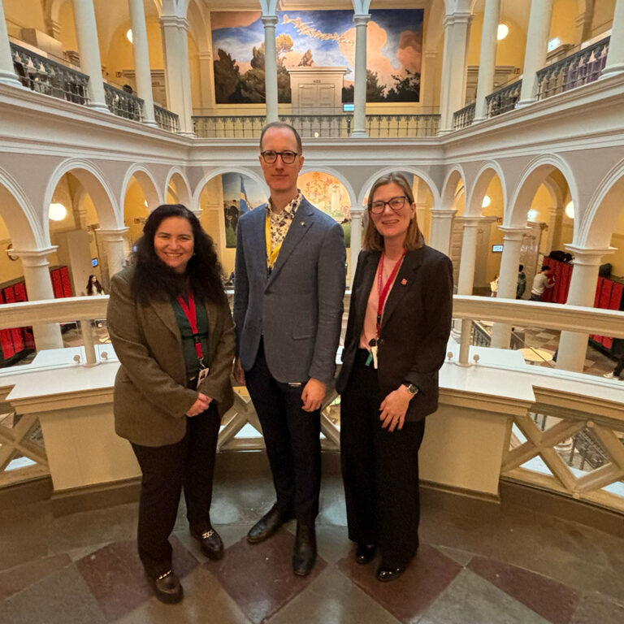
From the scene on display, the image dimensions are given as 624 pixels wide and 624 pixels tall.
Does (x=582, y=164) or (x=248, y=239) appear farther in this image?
(x=582, y=164)

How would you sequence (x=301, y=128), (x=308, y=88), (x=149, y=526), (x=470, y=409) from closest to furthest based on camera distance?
(x=149, y=526) → (x=470, y=409) → (x=301, y=128) → (x=308, y=88)

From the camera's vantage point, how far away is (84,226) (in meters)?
15.5

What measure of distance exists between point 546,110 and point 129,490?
8545mm

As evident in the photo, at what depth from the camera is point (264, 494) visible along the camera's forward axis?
269 cm

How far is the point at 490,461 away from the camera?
2.45m

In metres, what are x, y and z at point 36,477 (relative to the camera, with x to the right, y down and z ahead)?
(-1.57, 0.94, 2.54)

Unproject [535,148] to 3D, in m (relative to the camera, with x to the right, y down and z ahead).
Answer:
(4.27, -3.14, 8.56)

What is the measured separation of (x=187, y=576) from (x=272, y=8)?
15.2m

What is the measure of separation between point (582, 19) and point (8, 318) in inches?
692

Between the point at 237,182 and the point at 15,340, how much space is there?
11012 millimetres

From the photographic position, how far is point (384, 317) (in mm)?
1889

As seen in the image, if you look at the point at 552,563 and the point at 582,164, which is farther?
the point at 582,164

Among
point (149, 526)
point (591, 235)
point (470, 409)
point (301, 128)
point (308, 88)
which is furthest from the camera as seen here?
point (308, 88)

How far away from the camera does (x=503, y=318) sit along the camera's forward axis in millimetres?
2398

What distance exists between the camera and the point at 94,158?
30.0 feet

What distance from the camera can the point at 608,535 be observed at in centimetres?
237

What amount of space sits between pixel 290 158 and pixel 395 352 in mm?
927

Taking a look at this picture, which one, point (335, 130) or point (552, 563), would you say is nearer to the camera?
point (552, 563)

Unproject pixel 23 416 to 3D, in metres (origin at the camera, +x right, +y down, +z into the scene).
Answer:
(-1.58, 0.57, 2.44)

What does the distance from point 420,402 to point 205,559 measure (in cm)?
136

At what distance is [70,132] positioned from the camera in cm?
820

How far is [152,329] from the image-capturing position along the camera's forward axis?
6.08 ft
